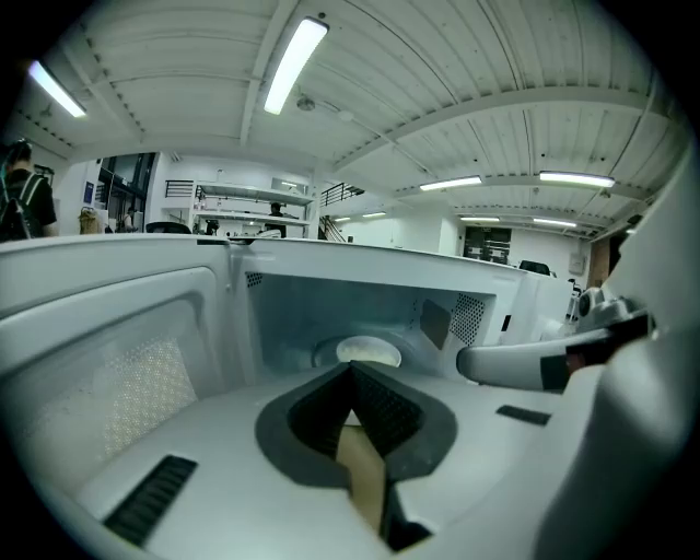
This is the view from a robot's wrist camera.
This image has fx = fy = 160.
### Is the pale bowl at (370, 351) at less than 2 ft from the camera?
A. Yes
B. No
A

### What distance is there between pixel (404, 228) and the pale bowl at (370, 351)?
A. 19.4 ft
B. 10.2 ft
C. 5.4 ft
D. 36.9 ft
A

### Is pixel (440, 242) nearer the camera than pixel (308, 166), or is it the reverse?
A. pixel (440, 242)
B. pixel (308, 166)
B

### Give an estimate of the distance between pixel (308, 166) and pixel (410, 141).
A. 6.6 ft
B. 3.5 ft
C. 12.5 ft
A

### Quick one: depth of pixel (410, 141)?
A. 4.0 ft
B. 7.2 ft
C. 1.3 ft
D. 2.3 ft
B

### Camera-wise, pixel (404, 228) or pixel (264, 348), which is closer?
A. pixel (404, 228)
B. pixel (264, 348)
B

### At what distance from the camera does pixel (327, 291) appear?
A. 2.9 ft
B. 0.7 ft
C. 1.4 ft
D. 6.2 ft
C

